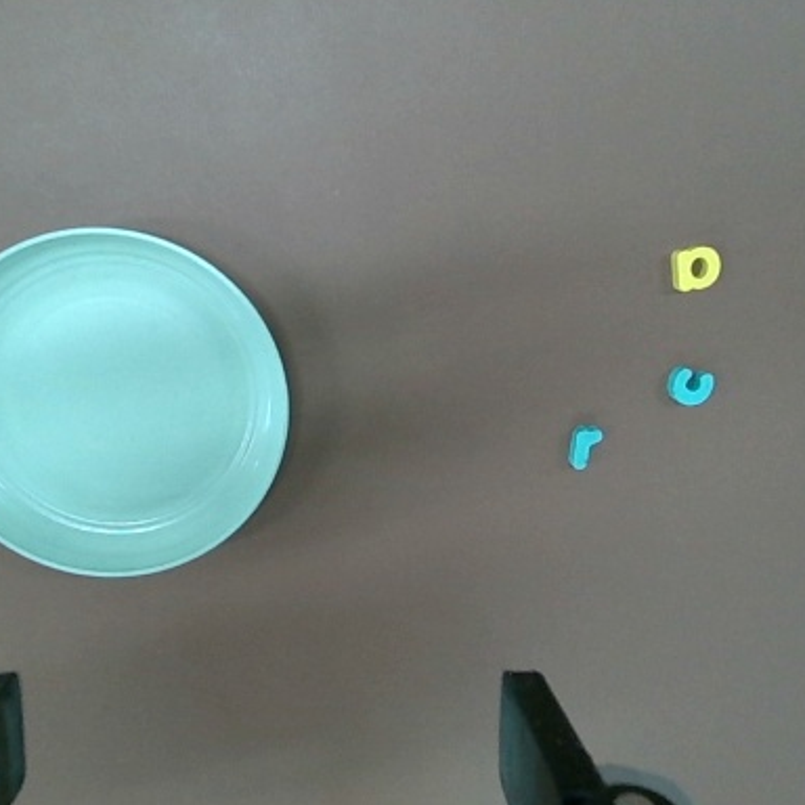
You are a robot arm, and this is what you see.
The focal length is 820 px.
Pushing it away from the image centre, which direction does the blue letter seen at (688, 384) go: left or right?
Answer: Right
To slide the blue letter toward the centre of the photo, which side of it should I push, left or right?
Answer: Right
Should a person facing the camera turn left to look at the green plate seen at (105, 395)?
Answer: No
